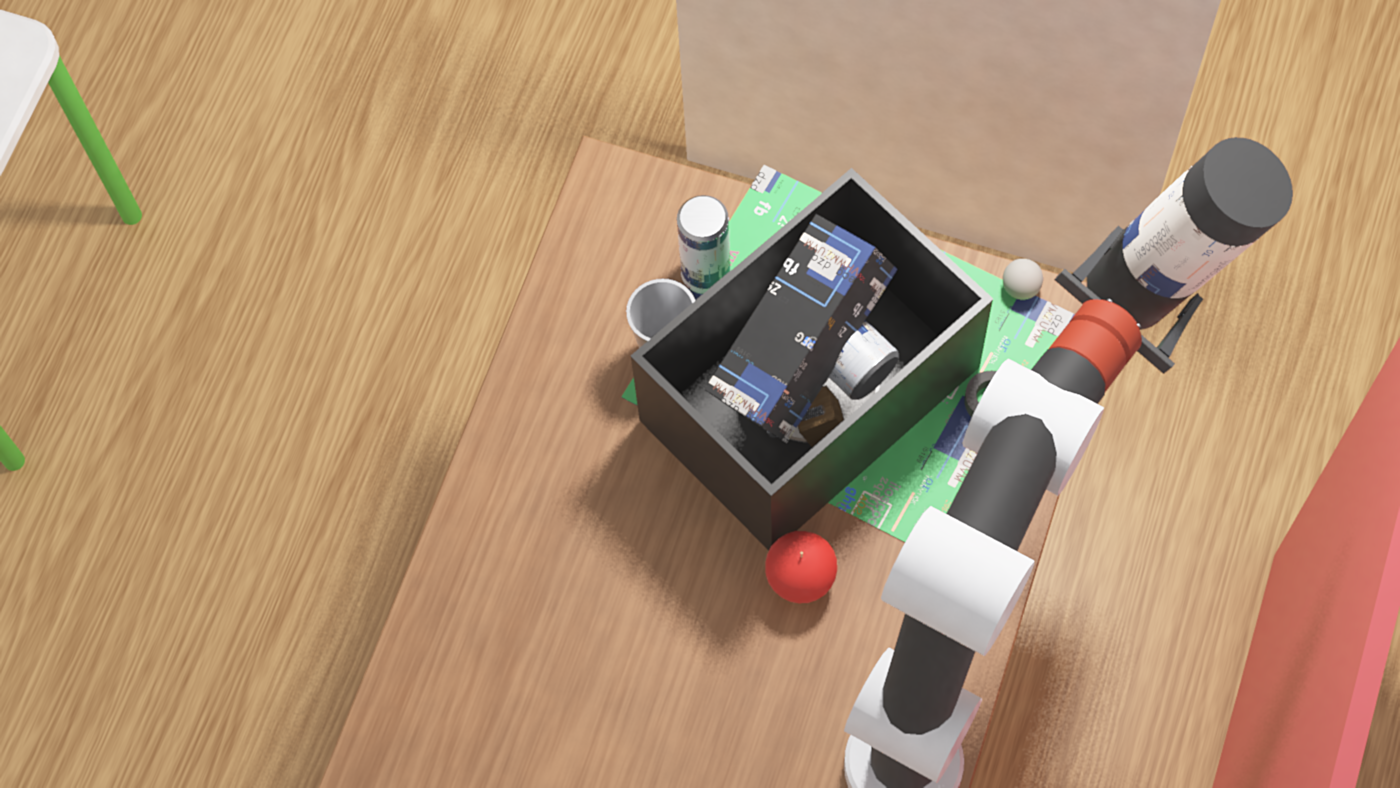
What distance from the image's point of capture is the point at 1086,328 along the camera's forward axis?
2216 millimetres

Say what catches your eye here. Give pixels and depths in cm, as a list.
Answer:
- ball [1022,279]: 257.1 cm
- bottle [1194,230]: 218.8 cm

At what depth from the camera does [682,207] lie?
2.511m

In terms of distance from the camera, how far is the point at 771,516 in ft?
7.886

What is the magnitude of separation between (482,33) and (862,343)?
4.100ft

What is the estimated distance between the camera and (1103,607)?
3.129m

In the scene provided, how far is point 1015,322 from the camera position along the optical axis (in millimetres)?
2596

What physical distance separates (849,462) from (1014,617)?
22.7 cm

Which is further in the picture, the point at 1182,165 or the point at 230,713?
the point at 1182,165

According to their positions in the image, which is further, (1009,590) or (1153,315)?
(1153,315)

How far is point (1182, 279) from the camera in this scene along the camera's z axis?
225.3 cm

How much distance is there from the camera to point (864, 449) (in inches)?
97.52

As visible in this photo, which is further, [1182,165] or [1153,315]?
[1182,165]

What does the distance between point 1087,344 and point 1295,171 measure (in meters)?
1.272

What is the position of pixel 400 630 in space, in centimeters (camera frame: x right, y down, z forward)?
(-30.2, 23.9, 248.7)

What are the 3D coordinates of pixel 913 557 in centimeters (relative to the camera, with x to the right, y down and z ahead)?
(17.1, 13.1, 197.9)

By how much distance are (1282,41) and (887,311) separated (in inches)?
43.83

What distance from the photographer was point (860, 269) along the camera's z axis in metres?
2.360
